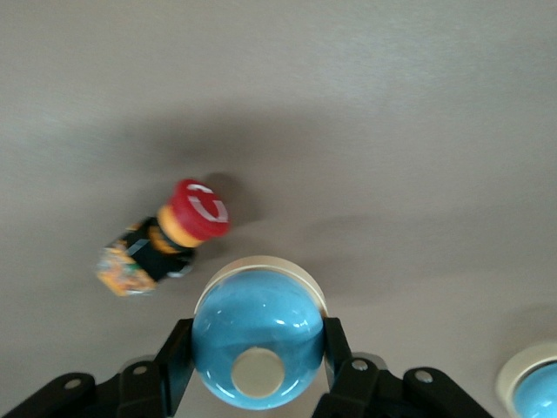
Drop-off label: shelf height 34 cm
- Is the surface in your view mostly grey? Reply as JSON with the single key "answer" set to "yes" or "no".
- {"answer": "yes"}
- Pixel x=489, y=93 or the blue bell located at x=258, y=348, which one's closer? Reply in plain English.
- From the camera's viewpoint, the closer of the blue bell located at x=258, y=348 and pixel x=489, y=93 is the blue bell located at x=258, y=348.
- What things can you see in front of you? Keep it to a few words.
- Red-capped container, blue domes with cream rims, black jaws, grey surface
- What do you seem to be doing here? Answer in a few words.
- Possibly reaching for a small item
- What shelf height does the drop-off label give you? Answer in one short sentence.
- The label gives a shelf height of 34 cm.
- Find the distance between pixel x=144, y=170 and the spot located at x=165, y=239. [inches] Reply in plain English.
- The straight-line distance between pixel x=144, y=170 and the spot located at x=165, y=239 is 1.9 inches.
